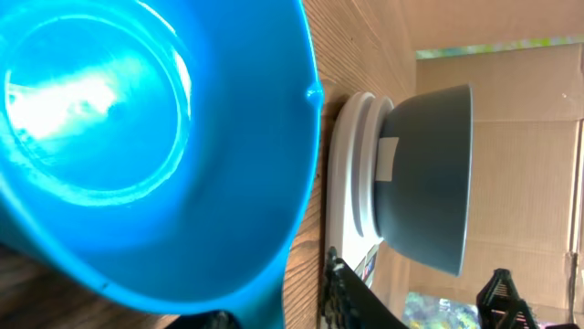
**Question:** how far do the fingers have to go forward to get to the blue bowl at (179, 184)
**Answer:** 2.1 cm along the approach axis.

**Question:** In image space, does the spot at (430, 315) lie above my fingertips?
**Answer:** No.

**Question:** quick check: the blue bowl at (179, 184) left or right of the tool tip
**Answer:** Left, as far as I can tell.

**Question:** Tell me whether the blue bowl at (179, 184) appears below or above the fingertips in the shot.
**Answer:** The blue bowl at (179, 184) appears above the fingertips in the shot.

